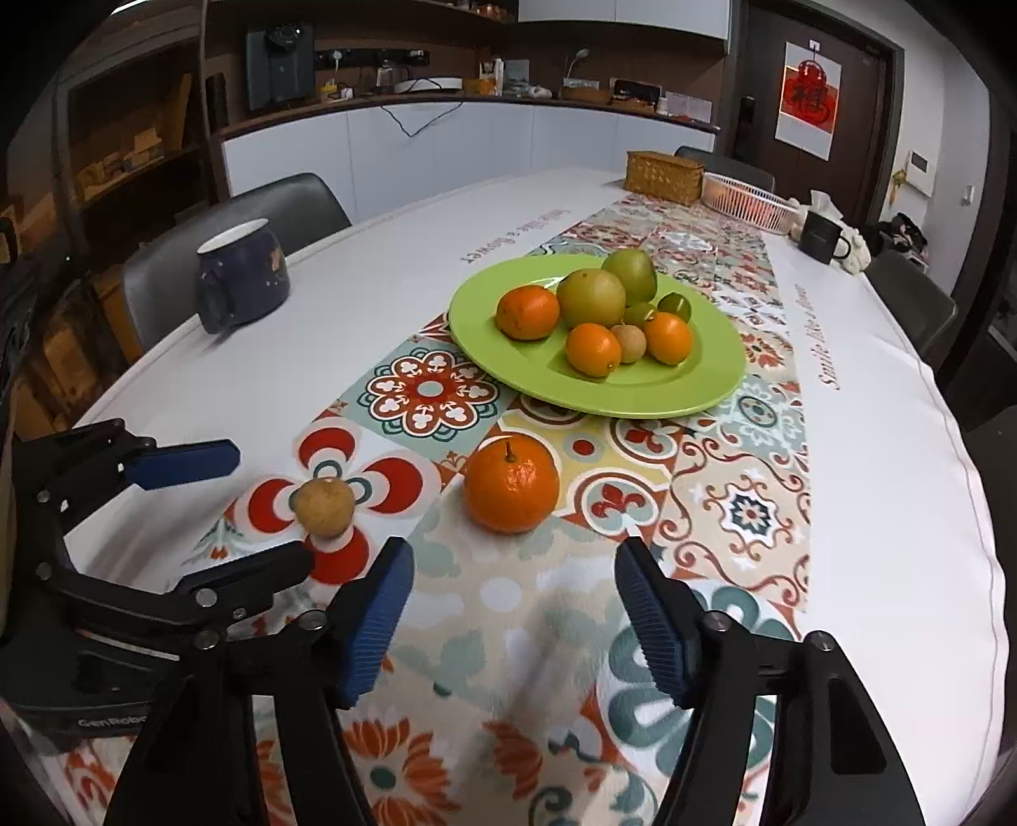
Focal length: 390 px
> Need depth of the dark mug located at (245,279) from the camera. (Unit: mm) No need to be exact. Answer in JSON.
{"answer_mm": 270}
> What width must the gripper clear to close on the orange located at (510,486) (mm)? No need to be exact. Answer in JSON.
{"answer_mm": 40}
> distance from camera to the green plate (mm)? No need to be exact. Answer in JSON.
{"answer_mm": 222}
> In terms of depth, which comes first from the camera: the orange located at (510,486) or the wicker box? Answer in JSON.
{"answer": "orange"}
